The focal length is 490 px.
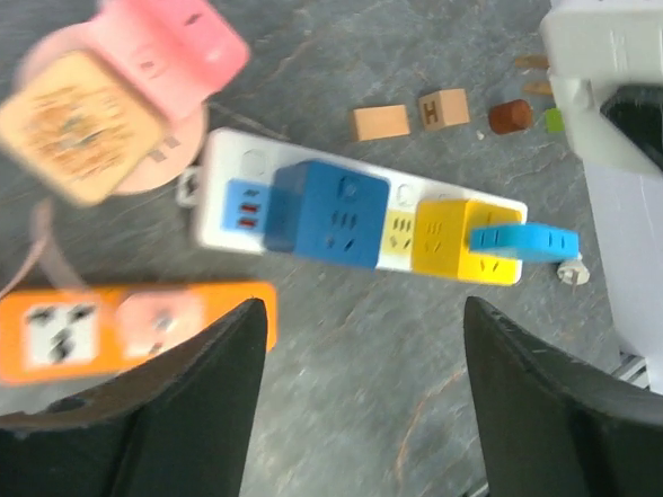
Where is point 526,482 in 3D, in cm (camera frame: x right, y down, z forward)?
(3.7, 4.5, 9.0)

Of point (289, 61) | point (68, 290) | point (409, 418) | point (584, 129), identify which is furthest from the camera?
point (409, 418)

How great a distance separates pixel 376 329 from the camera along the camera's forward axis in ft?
1.369

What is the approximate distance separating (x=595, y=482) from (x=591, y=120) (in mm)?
129

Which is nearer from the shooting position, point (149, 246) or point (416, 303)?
point (149, 246)

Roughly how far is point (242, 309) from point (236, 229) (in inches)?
7.92

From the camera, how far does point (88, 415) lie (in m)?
0.071

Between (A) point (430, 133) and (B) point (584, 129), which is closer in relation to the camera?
(B) point (584, 129)

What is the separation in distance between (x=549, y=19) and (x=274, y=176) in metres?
0.224

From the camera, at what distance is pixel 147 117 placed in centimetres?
25.1

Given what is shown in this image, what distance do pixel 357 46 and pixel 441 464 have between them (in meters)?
0.385

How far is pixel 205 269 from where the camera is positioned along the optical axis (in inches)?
13.88

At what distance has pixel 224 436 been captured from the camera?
0.355ft

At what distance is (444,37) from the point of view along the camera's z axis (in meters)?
0.444

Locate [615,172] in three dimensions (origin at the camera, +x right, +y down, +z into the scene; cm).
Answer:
(33.2, -8.9, 54.4)

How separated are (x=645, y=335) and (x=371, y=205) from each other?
493mm

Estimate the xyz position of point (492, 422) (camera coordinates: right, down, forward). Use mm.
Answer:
(38, 41, 113)

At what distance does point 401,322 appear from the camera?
1.409 ft

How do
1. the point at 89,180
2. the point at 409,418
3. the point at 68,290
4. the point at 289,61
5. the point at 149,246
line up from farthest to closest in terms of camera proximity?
the point at 409,418 → the point at 289,61 → the point at 149,246 → the point at 68,290 → the point at 89,180

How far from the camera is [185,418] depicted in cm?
8.7

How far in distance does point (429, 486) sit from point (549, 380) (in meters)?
0.420

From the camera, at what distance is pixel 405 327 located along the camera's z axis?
1.415ft

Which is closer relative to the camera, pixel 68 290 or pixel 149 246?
pixel 68 290
